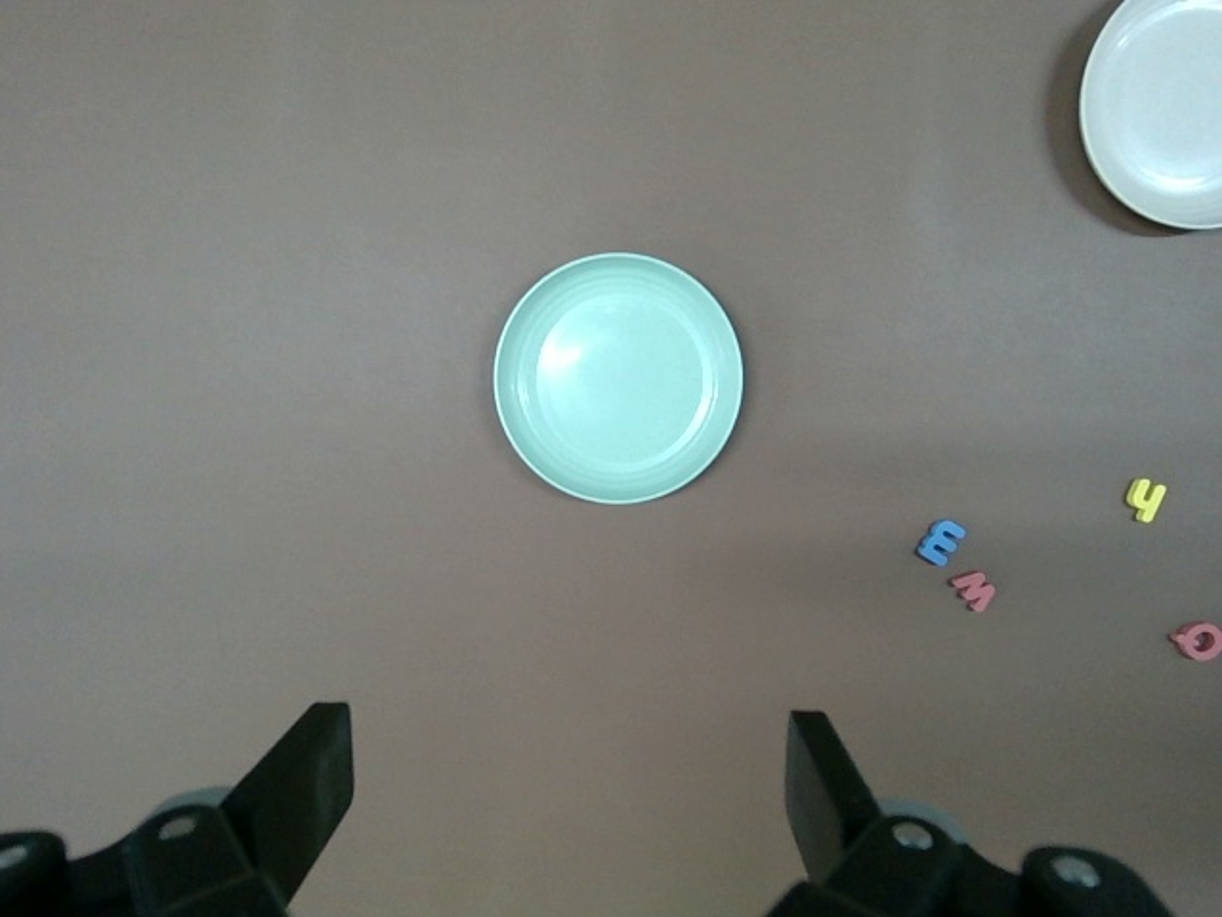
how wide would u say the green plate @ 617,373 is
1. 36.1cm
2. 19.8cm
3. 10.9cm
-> 2
